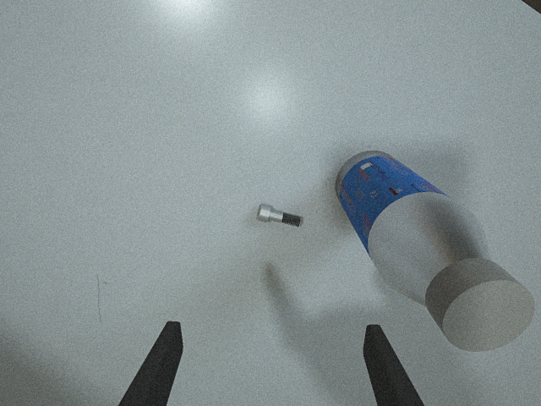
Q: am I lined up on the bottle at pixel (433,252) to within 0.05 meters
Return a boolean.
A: false
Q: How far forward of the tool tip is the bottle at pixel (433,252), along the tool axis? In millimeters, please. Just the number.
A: 16
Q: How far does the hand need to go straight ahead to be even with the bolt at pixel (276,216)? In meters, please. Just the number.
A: 0.117
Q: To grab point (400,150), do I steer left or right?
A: right
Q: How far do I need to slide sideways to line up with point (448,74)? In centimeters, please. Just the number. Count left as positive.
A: -10.9
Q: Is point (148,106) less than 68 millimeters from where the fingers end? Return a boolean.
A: false
